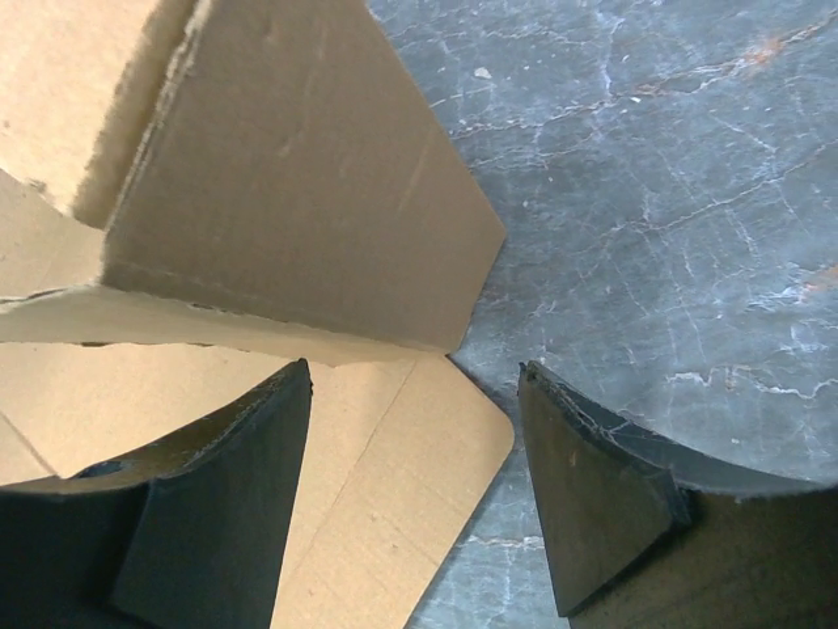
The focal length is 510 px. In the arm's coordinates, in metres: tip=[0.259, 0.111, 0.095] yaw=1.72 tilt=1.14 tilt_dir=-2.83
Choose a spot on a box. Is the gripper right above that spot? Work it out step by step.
Box: pixel (237, 193)
Spot straight below the gripper: (476, 394)
Offset right in the image ≈ -0.007 m
Offset up in the image ≈ 0.024 m
Image right, in the arm's axes = (cos(yaw), sin(yaw)) = (cos(1.72), sin(1.72)) = (-0.149, 0.989)
Image up, in the arm's axes = (-sin(yaw), cos(yaw)) = (-0.989, -0.149)
Move = offset right × image right + offset up × image up = -0.007 × (-0.149, 0.989) + 0.024 × (-0.989, -0.149) = (-0.023, -0.010) m
New position = tip + move = (0.259, 0.111) + (-0.023, -0.010) = (0.236, 0.101) m
Distance to move = √((-0.023)² + (-0.010)²) = 0.025 m
Lined up (within 0.02 m)? 0.025 ≥ 0.02, so no
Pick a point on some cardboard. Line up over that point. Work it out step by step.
Cardboard: pixel (283, 199)
Spot straight below the gripper: (476, 394)
Offset right in the image ≈ -0.005 m
Offset up in the image ≈ 0.028 m
Image right, in the arm's axes = (cos(yaw), sin(yaw)) = (cos(1.72), sin(1.72)) = (-0.149, 0.989)
Image up, in the arm's axes = (-sin(yaw), cos(yaw)) = (-0.989, -0.149)
Move = offset right × image right + offset up × image up = -0.005 × (-0.149, 0.989) + 0.028 × (-0.989, -0.149) = (-0.027, -0.009) m
New position = tip + move = (0.259, 0.111) + (-0.027, -0.009) = (0.232, 0.102) m
Distance to move = √((-0.027)² + (-0.009)²) = 0.028 m
Lined up before moving (within 0.02 m)? 0.028 ≥ 0.02, so no
